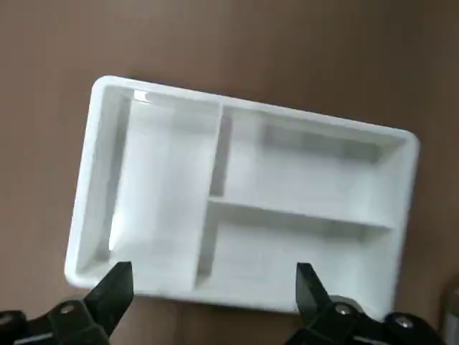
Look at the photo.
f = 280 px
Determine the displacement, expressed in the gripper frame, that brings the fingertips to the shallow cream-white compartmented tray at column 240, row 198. right: 15 mm, up: 24 mm, forward: 75 mm
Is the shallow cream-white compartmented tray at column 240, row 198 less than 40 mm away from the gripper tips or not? no
